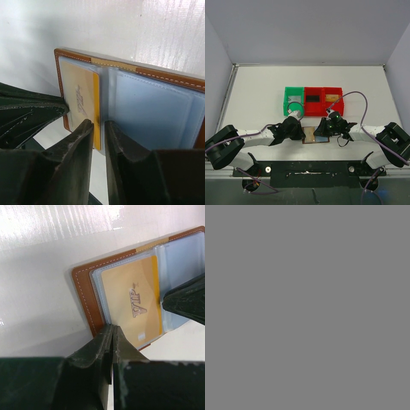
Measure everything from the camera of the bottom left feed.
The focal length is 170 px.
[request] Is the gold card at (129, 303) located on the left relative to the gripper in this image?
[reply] No.
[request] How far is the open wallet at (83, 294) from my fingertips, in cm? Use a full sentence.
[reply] Measured from the fingertips, the open wallet at (83, 294) is 4.1 centimetres away.
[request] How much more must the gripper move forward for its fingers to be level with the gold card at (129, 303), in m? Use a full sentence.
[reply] Moving straight along its axis, the tool tip reaches the level of the gold card at (129, 303) after 0.019 metres.
